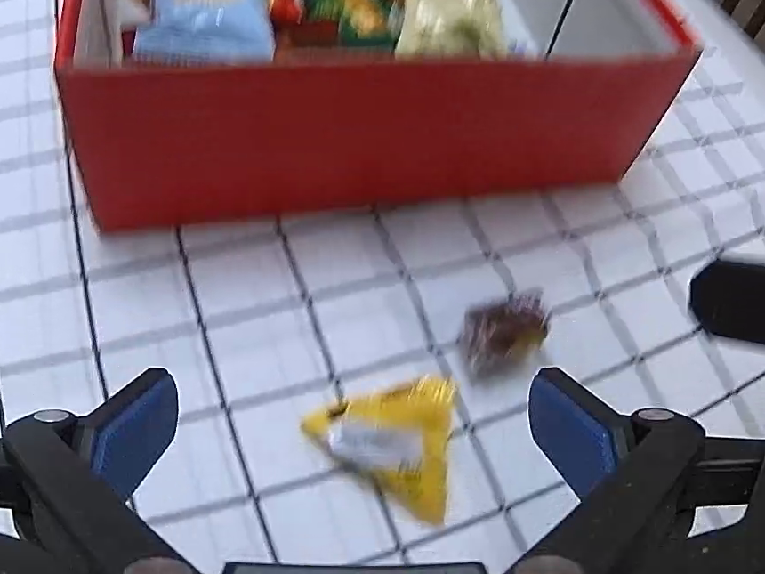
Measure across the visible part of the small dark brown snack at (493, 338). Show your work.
Actual size ≈ 4.1 cm
Edges: (459, 350), (550, 320)
Apparent size = √((550 - 459)² + (350 - 320)²) = 96 px
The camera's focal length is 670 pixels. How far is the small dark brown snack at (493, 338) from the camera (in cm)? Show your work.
Depth = focal length × actual size / apparent size = 670 × 4.1 / 96 = 28.6 cm
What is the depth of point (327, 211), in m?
0.33
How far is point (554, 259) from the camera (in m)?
0.33
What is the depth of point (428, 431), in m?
0.23
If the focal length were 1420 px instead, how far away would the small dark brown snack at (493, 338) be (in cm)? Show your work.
Depth = focal length × actual size / apparent size = 1420 × 4.1 / 96 = 60.6 cm
